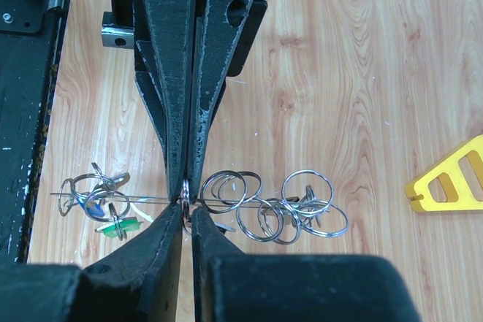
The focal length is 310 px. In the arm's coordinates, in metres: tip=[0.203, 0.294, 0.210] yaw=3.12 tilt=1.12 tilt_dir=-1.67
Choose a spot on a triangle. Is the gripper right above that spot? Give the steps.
Triangle: pixel (446, 171)
Going straight down, the gripper lands at: (166, 233)
Offset right in the image ≈ 0.335 m
Offset up in the image ≈ 0.071 m
Image right, in the arm's axes = (cos(yaw), sin(yaw)) = (cos(3.12), sin(3.12)) = (-1.000, 0.022)
Image up, in the arm's axes = (-sin(yaw), cos(yaw)) = (-0.022, -1.000)
Move = offset right × image right + offset up × image up = 0.335 × (-1.000, 0.022) + 0.071 × (-0.022, -1.000) = (-0.337, -0.064) m
New position = tip + move = (0.203, 0.294) + (-0.337, -0.064) = (-0.134, 0.230) m
Length of the move = √((-0.337)² + (-0.064)²) = 0.343 m
Lined up (within 0.02 m)? 0.343 ≥ 0.02, so no
